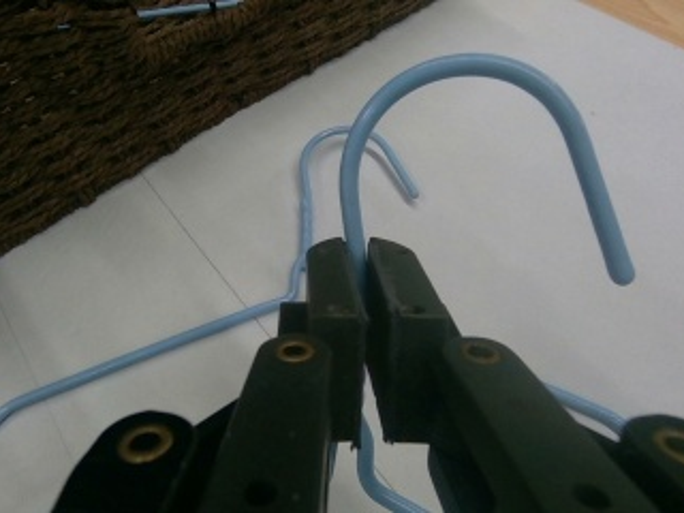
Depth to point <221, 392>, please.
Approximately 19.2 cm.
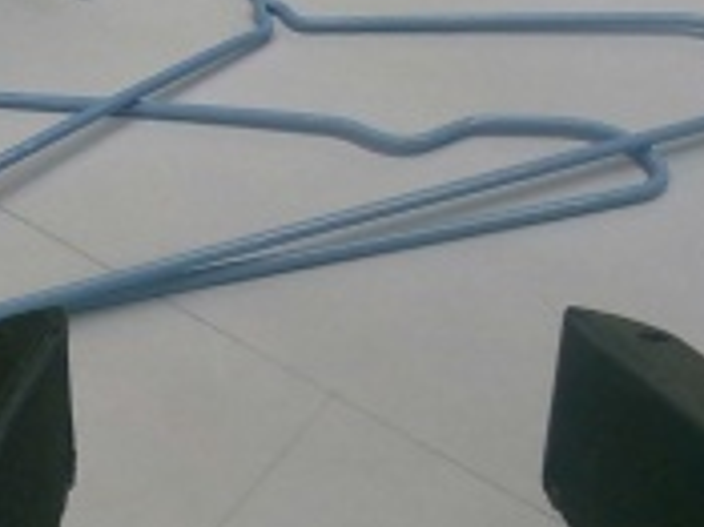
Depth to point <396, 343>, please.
Approximately 21.0 cm.
